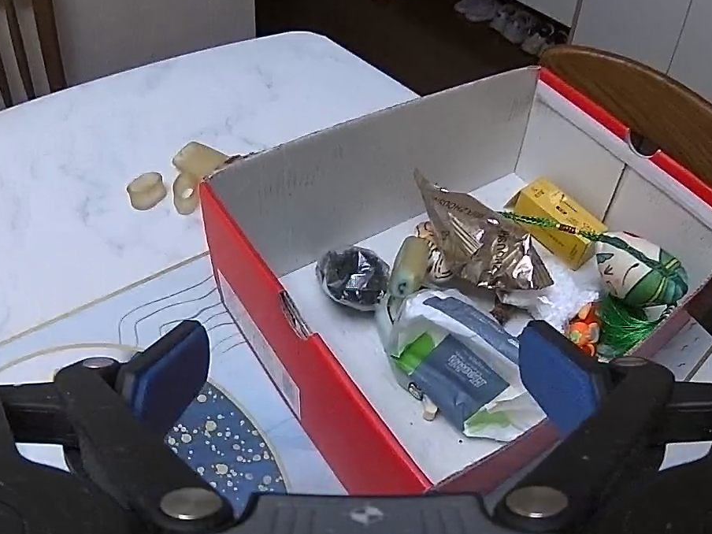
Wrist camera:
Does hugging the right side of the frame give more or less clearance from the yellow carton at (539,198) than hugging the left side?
less
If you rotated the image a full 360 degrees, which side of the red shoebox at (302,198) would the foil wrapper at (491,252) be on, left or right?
right
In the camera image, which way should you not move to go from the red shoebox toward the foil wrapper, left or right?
left
